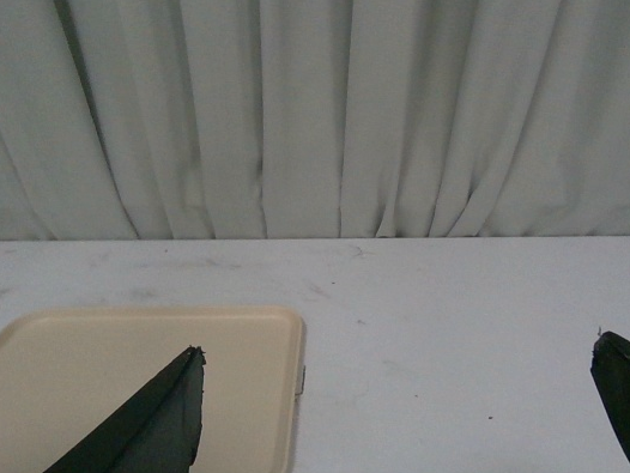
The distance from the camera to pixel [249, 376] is 17.4 inches.
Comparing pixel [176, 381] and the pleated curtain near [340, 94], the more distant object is the pleated curtain near [340, 94].
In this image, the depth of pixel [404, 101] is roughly 20.3 inches.
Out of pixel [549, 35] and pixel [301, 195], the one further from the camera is pixel [301, 195].
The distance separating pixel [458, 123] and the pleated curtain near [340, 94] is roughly 5.4 inches.
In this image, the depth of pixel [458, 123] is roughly 21.0 inches.
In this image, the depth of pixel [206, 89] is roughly 20.3 inches.
